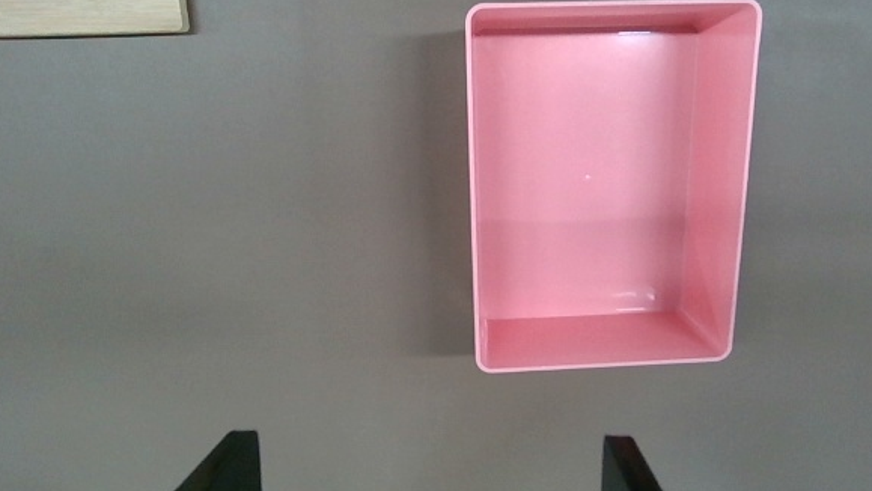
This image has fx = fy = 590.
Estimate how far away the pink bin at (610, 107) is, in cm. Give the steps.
True size ≈ 25.6 cm
Edge pixels: (472, 188), (746, 183)
Size in pixels = √((746 - 472)² + (188 - 183)²) = 274 px
Distance = focal length · true size / size in pixels = 590 · 25.6 / 274 = 55.1 cm
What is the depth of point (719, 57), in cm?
53.7
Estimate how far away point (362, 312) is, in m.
0.624
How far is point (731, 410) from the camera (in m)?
0.677
